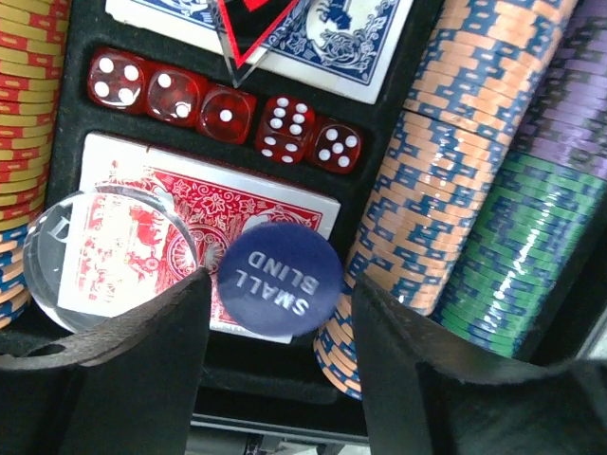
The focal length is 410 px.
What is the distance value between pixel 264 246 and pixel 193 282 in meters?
0.030

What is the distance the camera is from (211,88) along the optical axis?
13.6 centimetres

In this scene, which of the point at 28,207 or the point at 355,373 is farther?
the point at 355,373

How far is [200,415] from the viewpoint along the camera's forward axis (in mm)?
149

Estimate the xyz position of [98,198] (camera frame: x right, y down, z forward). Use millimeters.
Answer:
(-69, -10, 135)

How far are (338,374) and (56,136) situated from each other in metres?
0.133

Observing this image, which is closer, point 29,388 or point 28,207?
point 29,388

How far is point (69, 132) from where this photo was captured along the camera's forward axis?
0.132 metres

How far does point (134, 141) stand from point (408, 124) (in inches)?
3.65

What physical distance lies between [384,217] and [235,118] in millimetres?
62

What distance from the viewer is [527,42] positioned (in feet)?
0.403

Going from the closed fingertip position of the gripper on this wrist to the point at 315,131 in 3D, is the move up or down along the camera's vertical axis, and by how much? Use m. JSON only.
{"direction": "up", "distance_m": 0.053}

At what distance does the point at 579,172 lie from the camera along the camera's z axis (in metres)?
0.142

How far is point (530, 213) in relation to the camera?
149 millimetres

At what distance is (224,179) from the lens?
0.143 meters

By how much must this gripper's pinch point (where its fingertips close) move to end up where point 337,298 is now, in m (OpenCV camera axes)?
(0.021, 0.008, 0.005)

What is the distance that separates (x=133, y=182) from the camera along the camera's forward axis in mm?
138

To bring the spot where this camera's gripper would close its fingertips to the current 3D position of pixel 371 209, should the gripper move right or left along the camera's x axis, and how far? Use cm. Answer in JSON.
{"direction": "right", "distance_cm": 3.3}

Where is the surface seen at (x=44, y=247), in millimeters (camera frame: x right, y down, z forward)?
(-88, 7, 137)

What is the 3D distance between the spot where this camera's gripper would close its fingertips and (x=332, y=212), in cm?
3.1

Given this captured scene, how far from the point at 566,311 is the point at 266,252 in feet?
0.427

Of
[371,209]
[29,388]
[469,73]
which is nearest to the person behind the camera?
[29,388]

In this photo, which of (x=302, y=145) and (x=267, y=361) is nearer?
(x=302, y=145)

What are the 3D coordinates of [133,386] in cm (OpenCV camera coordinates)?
(-3.3, 3.1, 7.9)

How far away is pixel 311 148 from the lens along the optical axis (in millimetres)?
149

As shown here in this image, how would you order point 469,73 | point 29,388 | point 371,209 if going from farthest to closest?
point 371,209, point 469,73, point 29,388

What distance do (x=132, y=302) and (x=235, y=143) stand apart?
7.0 cm
